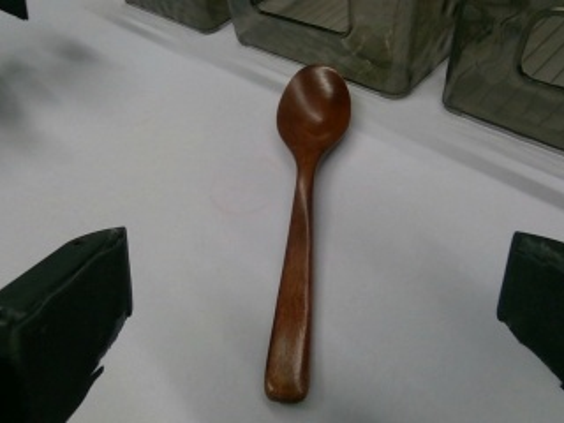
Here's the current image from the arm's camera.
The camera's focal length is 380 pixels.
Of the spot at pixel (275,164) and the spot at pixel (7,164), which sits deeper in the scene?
the spot at pixel (7,164)
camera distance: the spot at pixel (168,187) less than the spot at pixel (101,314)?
no
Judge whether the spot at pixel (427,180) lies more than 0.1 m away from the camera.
yes
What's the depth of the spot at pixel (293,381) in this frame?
0.133 m
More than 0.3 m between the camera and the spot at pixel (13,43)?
yes
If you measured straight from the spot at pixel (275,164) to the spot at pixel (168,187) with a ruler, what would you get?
0.061 m
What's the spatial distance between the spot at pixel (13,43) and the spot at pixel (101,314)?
0.432 m
